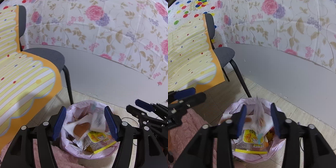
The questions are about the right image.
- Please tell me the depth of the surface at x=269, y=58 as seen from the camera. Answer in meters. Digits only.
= 0.511
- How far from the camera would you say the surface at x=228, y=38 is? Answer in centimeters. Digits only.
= 72.4
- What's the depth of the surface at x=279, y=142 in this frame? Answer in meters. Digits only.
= 0.201
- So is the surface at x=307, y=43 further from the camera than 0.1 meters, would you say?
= yes
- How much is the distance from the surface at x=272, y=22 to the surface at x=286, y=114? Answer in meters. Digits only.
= 0.634
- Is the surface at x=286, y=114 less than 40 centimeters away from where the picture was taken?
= no
